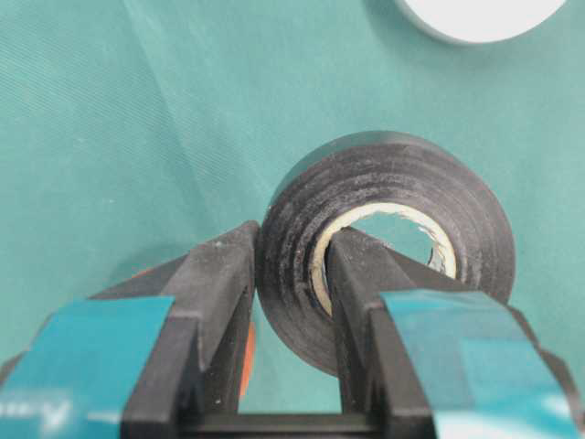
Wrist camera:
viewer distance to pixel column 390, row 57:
248 mm
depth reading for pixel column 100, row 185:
262 mm
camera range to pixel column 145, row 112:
255 mm
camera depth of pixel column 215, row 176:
260 mm
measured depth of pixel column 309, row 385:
278 mm
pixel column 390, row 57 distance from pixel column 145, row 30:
105 mm
